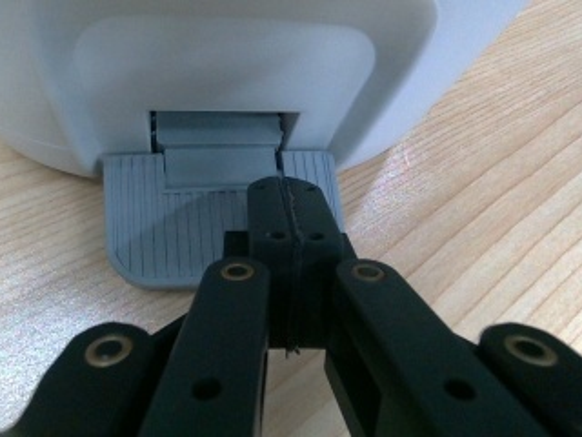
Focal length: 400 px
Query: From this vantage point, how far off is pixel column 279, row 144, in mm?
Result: 122 mm
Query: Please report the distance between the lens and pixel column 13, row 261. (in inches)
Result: 4.0 in
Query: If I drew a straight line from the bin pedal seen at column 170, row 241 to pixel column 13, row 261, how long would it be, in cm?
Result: 4.4 cm
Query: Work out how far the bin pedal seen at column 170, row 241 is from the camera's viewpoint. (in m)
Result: 0.106 m
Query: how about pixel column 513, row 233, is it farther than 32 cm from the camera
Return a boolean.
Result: False
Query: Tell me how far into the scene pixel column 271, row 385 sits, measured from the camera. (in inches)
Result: 4.2 in
